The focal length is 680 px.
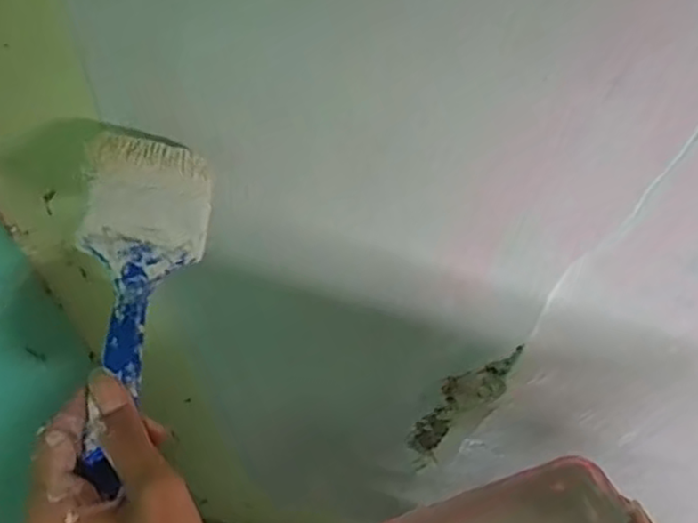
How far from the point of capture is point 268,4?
347 mm

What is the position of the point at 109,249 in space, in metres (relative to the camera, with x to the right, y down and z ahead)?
(-0.120, -0.006, 0.335)

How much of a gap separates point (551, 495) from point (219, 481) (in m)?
0.940

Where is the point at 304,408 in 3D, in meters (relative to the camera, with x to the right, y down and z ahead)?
(-0.055, 0.180, 0.832)

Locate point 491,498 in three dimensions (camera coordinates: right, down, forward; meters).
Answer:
(0.106, 0.178, 0.518)

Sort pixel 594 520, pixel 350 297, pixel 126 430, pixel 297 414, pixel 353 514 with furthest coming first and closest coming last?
pixel 353 514, pixel 297 414, pixel 594 520, pixel 350 297, pixel 126 430

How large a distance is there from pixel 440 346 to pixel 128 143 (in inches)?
11.49

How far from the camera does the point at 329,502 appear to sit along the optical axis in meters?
1.129

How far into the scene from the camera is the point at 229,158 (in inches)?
15.46

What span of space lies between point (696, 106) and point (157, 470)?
0.284 meters

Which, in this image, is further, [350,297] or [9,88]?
[350,297]

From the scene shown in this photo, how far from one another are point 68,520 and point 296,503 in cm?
98.8

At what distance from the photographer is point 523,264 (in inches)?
16.40

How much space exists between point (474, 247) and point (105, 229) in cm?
21.0

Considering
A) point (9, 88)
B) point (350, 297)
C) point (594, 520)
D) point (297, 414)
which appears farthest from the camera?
point (297, 414)

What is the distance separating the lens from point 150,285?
0.338 metres

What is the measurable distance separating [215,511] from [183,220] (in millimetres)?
1216

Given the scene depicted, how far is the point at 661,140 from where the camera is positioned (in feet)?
1.036

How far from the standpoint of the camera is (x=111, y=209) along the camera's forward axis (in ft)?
1.107

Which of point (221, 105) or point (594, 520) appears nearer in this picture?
point (221, 105)

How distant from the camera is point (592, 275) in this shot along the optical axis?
16.45 inches

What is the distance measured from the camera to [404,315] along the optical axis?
473mm

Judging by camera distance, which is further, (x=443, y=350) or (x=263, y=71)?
(x=443, y=350)
